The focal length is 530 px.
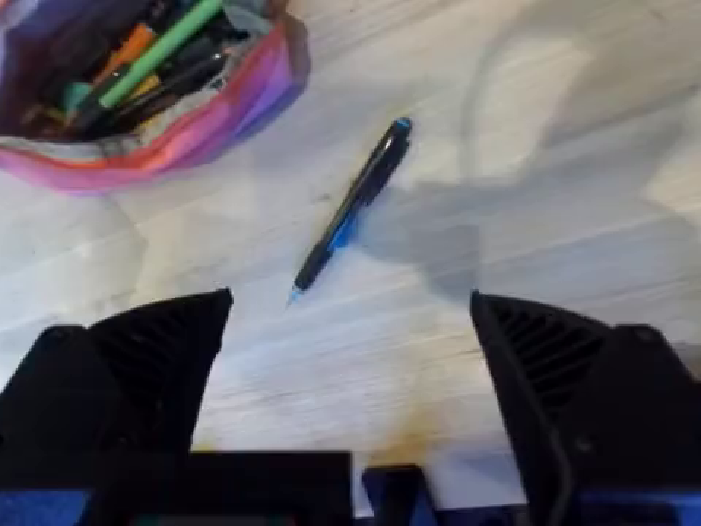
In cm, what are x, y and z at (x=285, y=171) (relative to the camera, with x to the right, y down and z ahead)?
(-4.2, -6.0, 34.8)

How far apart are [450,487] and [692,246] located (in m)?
0.221

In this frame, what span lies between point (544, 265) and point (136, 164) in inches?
9.34

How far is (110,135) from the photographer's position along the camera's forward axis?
13.14 inches

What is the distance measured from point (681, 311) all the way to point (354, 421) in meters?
0.220

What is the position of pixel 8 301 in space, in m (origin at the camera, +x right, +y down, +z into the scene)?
(-0.300, 0.034, 0.466)

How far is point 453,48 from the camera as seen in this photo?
0.295m

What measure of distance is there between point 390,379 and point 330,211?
0.123 m

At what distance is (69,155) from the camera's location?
0.286 metres

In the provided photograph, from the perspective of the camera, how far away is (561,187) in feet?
0.981

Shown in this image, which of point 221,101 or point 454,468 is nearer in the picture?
point 221,101

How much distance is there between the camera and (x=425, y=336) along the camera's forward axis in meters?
0.352

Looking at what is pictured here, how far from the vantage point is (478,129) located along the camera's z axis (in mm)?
303

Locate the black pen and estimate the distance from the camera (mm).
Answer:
[354,209], 332 mm

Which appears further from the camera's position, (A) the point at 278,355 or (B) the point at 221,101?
(A) the point at 278,355

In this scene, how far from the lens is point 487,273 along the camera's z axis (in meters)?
0.327

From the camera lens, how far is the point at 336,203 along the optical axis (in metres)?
0.344

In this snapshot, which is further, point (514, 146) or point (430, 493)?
point (430, 493)
